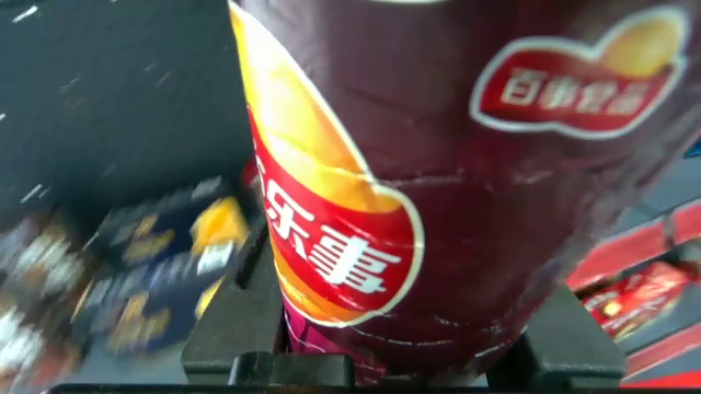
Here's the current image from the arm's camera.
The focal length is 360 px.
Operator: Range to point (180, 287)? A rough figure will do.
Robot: roughly 0.36 metres
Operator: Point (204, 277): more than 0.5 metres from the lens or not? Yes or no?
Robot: no
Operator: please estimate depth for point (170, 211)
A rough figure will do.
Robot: roughly 0.50 metres
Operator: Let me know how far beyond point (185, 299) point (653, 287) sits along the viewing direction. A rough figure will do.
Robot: roughly 0.37 metres
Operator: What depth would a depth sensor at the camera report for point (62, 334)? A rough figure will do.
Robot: roughly 0.41 metres
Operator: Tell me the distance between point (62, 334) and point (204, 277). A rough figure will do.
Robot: roughly 0.20 metres
